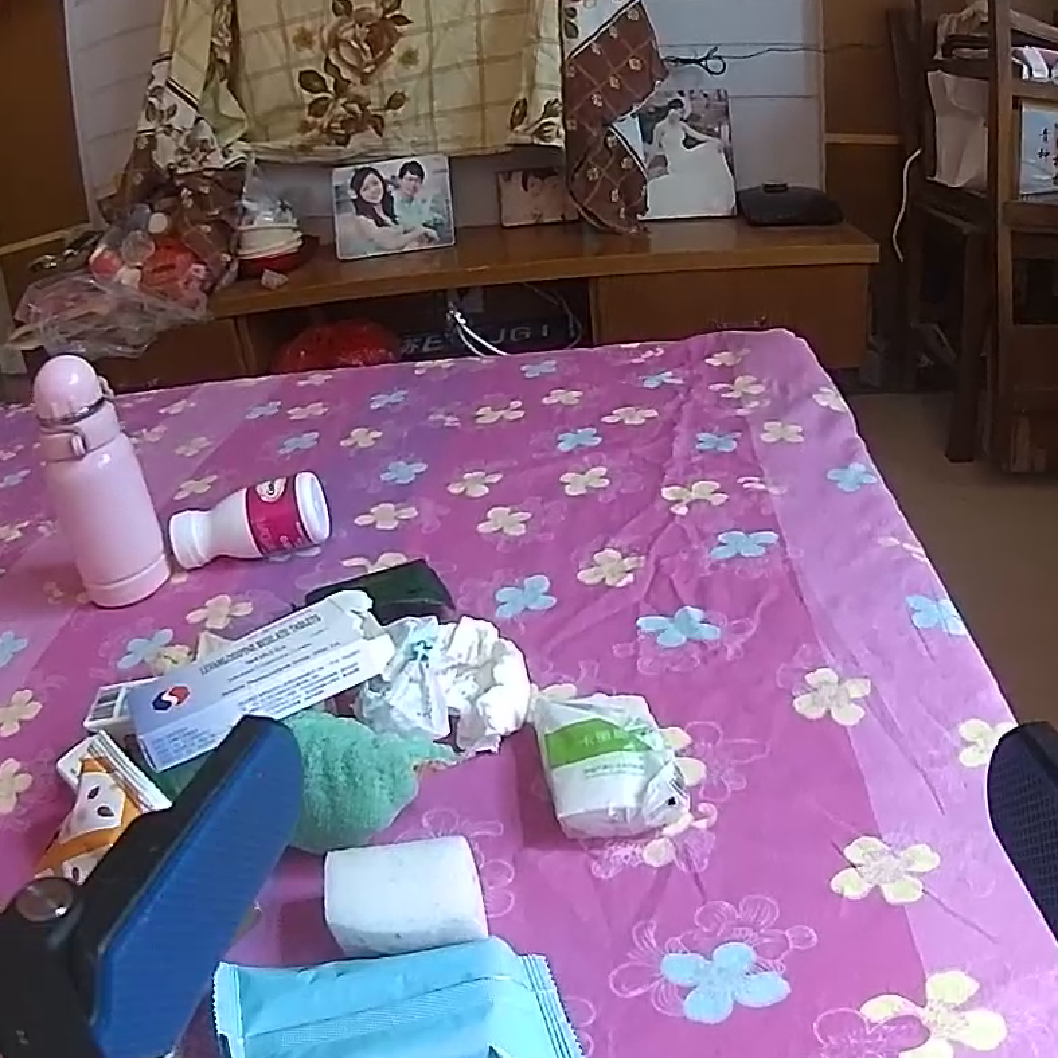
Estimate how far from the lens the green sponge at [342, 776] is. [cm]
29.4 centimeters
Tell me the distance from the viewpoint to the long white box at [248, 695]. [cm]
30.1 centimeters
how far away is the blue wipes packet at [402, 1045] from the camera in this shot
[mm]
209 millimeters
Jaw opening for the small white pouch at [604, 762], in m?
0.055 meters
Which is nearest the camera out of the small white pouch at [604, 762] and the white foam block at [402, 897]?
the white foam block
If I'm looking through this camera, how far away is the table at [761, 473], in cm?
59.7 centimeters
